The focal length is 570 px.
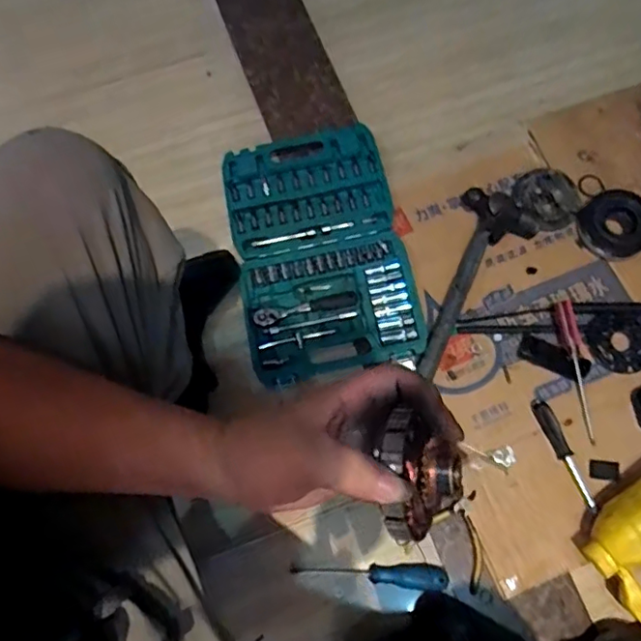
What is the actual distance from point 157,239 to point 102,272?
0.226 ft

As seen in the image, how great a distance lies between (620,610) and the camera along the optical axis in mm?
730

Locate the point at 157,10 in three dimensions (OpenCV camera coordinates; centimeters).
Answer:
(-31.8, -60.5, 111.4)

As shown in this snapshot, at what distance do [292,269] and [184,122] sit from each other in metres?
0.373

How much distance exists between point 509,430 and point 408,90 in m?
0.641

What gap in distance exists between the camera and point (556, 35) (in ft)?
3.578

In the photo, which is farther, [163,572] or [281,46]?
[281,46]

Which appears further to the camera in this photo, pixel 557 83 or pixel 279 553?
pixel 557 83

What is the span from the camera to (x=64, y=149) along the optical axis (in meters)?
0.416

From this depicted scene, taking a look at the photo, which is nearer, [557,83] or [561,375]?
[561,375]

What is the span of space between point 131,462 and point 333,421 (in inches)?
4.86

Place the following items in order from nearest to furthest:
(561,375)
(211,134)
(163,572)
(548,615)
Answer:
(163,572) < (548,615) < (561,375) < (211,134)

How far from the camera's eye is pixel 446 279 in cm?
87.5

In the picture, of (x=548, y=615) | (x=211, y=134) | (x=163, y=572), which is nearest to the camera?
(x=163, y=572)

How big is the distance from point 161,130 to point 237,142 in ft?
0.434

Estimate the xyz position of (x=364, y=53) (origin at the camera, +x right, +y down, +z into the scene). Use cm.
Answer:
(8.9, -53.6, 114.6)

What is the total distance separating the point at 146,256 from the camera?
0.460m

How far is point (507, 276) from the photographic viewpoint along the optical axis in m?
0.886

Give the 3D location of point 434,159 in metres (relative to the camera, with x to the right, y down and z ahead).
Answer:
(0.194, -0.274, 0.969)

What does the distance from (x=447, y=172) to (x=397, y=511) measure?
0.754 meters

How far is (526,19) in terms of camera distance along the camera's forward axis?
44.54 inches

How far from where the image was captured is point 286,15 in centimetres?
109.2

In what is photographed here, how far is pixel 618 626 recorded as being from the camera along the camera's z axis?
72.0 centimetres
